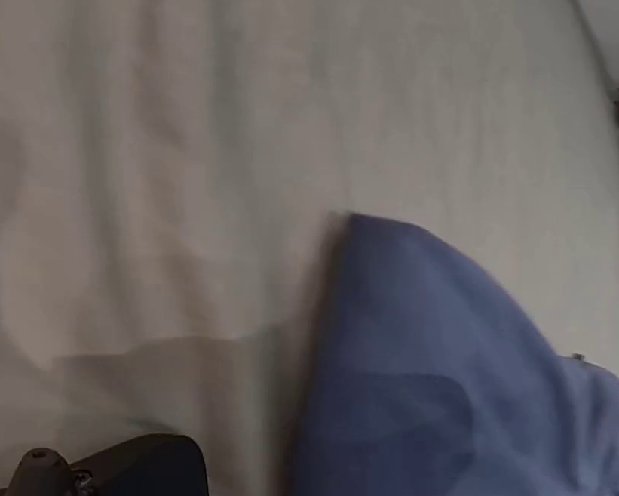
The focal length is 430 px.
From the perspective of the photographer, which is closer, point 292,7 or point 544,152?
point 292,7

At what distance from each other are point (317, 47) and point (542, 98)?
0.309 m

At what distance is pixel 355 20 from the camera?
0.496ft

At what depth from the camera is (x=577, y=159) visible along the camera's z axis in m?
0.416

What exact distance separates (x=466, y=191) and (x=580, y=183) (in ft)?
1.039

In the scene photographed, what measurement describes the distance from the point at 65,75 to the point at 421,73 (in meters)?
0.152

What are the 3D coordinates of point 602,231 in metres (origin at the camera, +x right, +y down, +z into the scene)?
(0.380, -0.021, 0.470)

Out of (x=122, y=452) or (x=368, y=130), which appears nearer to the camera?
(x=122, y=452)

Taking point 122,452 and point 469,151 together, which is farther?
point 469,151

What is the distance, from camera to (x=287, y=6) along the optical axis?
0.126 metres

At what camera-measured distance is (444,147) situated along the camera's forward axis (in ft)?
0.610

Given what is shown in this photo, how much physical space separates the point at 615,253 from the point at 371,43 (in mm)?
591

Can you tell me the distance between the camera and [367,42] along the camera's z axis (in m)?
0.155

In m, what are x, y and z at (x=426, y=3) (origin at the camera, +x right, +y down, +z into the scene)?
(0.055, -0.129, 0.196)

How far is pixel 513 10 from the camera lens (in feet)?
1.082

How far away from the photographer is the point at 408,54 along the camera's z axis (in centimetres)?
17.6

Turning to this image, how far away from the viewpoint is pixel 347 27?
5.77 inches

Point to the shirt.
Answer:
(447, 441)
